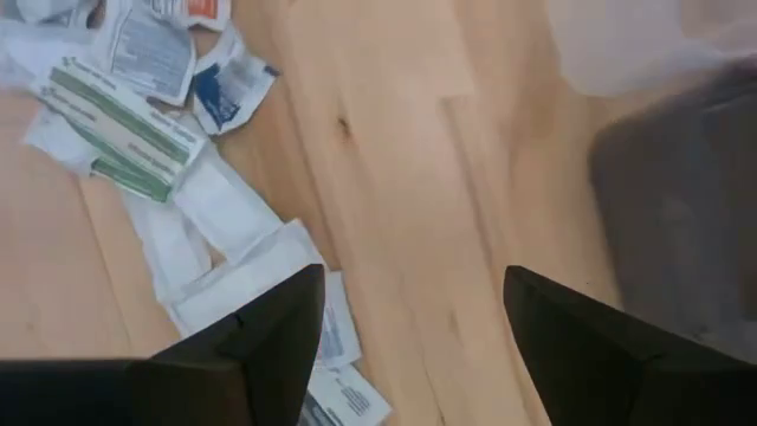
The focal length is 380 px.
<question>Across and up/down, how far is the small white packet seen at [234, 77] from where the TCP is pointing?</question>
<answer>Correction is 8.5 centimeters left and 5.3 centimeters up.</answer>
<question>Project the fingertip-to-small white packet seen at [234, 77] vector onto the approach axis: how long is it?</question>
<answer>Close to 11.4 centimeters.</answer>
